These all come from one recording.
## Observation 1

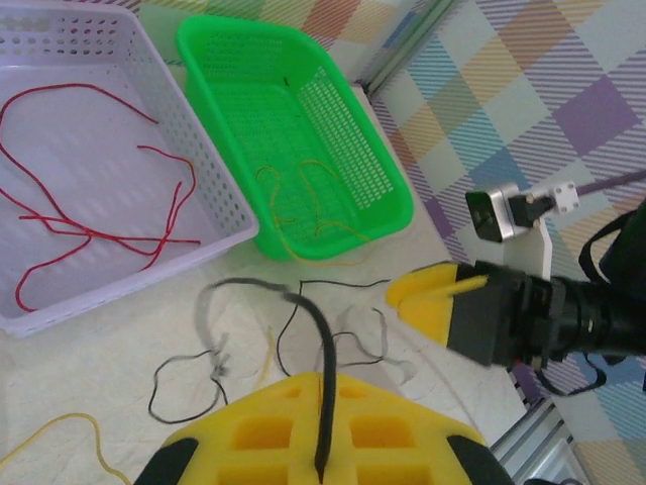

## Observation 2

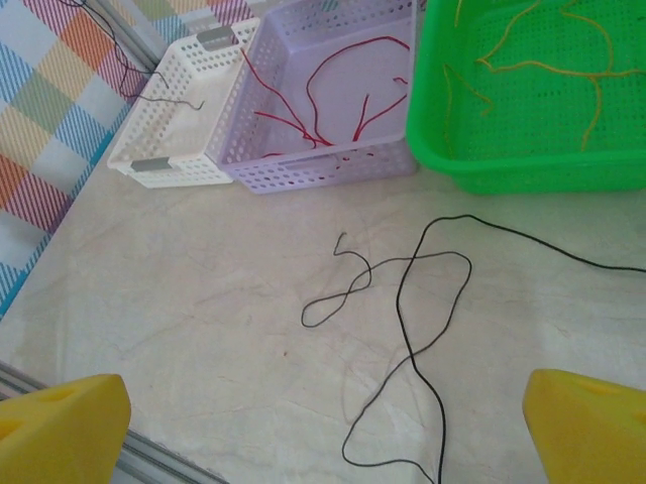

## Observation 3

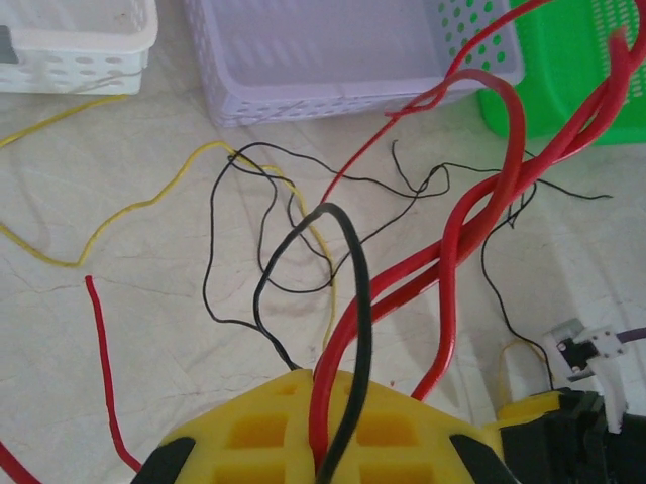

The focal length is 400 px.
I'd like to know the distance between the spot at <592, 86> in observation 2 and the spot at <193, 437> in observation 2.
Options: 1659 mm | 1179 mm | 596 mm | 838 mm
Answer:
596 mm
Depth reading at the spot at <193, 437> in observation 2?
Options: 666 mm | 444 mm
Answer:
444 mm
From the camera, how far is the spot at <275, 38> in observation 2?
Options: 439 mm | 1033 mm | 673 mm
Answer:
673 mm
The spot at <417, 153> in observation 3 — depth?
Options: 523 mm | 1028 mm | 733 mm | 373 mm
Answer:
373 mm
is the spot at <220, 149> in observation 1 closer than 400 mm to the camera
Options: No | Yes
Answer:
No
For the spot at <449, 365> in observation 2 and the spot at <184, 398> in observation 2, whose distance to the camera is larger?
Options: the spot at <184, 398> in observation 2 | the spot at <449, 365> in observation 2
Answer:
the spot at <184, 398> in observation 2
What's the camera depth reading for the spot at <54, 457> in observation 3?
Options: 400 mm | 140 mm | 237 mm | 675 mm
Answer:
237 mm
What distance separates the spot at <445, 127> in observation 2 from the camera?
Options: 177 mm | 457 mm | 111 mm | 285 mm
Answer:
457 mm
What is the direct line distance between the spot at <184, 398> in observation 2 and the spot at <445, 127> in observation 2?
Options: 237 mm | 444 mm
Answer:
444 mm
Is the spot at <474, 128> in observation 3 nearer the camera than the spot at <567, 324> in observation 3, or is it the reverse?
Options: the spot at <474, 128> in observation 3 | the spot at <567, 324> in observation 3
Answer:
the spot at <567, 324> in observation 3
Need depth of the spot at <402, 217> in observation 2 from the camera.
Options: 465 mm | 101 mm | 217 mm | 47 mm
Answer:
465 mm
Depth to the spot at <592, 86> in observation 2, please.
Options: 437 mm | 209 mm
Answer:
437 mm
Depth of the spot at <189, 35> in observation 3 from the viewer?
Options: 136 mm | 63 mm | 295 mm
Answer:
295 mm
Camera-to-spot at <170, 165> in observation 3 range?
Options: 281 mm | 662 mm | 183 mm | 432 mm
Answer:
281 mm
